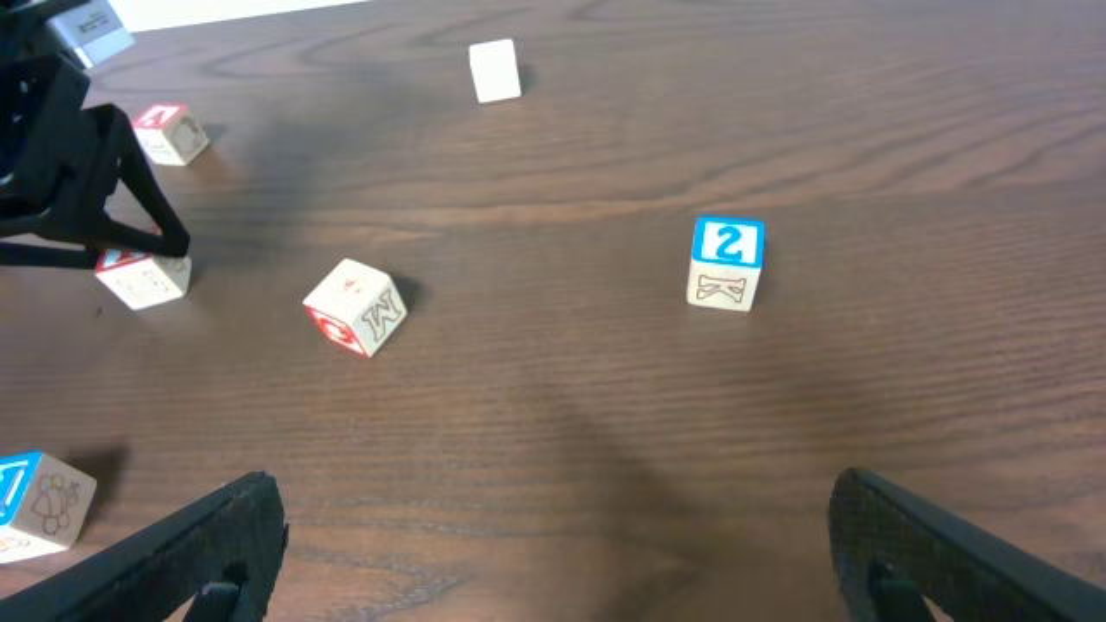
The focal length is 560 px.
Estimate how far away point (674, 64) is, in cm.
40.3
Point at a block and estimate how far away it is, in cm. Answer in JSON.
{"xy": [355, 303], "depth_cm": 25.2}
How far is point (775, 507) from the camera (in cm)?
20.3
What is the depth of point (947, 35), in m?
0.386
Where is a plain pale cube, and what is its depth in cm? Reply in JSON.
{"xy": [493, 61], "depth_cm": 38.6}
